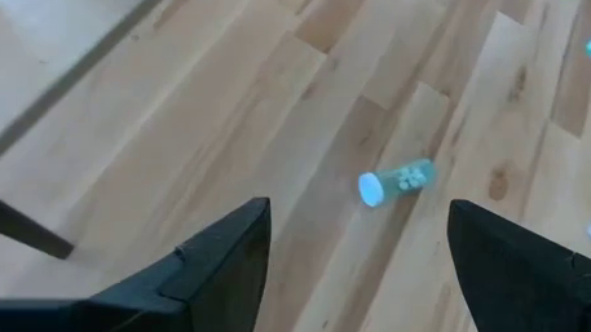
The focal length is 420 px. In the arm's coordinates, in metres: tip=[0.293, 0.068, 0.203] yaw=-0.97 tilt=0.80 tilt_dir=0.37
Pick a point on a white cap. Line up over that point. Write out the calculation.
White cap: pixel (371, 190)
Going straight down, the gripper lands at: (275, 293)
Error right in the picture ≈ 0.070 m
Error up in the picture ≈ 0.078 m
Picture right, in the arm's axes = (cos(yaw), sin(yaw)) = (cos(-0.97), sin(-0.97)) = (0.565, -0.825)
Picture up, in the arm's axes = (-sin(yaw), cos(yaw)) = (0.825, 0.565)
Move = error right · picture right + error up · picture up = 0.070 · (0.565, -0.825) + 0.078 · (0.825, 0.565) = (0.104, -0.014) m
Target = tip + move = (0.293, 0.068) + (0.104, -0.014) = (0.397, 0.054) m
Length of the move = √(0.104² + (-0.014)²) = 0.105 m
Already lined up (within 0.02 m)? 0.105 ≥ 0.02, so no
